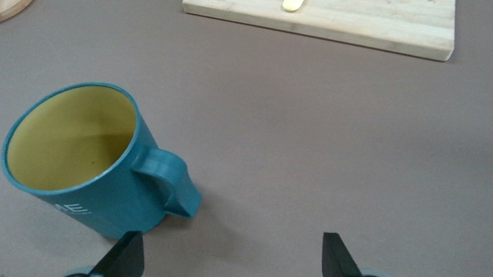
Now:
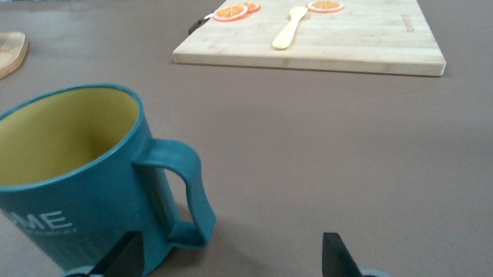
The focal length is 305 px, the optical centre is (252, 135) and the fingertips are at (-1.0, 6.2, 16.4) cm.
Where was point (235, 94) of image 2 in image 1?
[238, 60]
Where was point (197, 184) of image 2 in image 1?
[183, 182]
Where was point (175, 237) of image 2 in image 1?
[169, 206]
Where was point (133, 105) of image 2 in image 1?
[131, 106]
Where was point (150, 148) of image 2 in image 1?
[145, 156]
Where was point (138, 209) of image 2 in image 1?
[138, 196]
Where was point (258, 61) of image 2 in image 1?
[266, 22]
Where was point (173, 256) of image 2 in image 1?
[167, 219]
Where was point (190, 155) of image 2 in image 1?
[177, 166]
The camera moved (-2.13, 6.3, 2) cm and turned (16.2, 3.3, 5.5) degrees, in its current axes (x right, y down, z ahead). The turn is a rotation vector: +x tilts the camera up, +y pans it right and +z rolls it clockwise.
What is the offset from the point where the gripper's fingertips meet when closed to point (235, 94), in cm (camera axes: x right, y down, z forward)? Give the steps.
In image 1: (238, 60)
Lens distortion: small
Without the rotation = (238, 60) rotated by (-16.2, -3.3, -5.5) degrees = (218, 150)
Disparity in y = 150 - 94 = 56 px
Pixels from centre = 150 - 135 = 15 px
Depth = (focal length * move down - pixels from centre * move ahead) / disparity = (305 * 6.3 - 15 * 2) / 56 = (1921.5 - 30) / 56 = 1891.5 / 56 = 33.8 cm
Right of the camera = (x - centre x) * depth / focal length = (235 - 252) * 33.8 / 305 = -1.9 cm
Down from the camera = (y - centre y) * depth / focal length = (94 - 135) * 33.8 / 305 = -4.5 cm
From the fingertips = (right, down, depth) - fingertips = (-1.9, -4.5, 33.8) - (-1.0, 6.2, 16.4) = (-0.9, -10.7, 17.4) cm
If I closed now, would that point be between the fingertips? no
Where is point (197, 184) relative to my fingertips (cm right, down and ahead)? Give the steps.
In image 1: (183, 182)
Lens distortion: small
Without the rotation = (183, 182) rotated by (-16.2, -3.3, -5.5) degrees = (167, 287)
Disparity in y = 287 - 184 = 103 px
Pixels from centre = 287 - 135 = 152 px
Depth = (focal length * move down - pixels from centre * move ahead) / disparity = (305 * 6.3 - 152 * 2) / 103 = (1921.5 - 304) / 103 = 1617.5 / 103 = 15.7 cm
Right of the camera = (x - centre x) * depth / focal length = (197 - 252) * 15.7 / 305 = -2.8 cm
Down from the camera = (y - centre y) * depth / focal length = (184 - 135) * 15.7 / 305 = 2.5 cm
From the fingertips = (right, down, depth) - fingertips = (-2.8, 2.5, 15.7) - (-1.0, 6.2, 16.4) = (-1.8, -3.7, -0.7) cm
If I closed now, would that point be between the fingertips? no
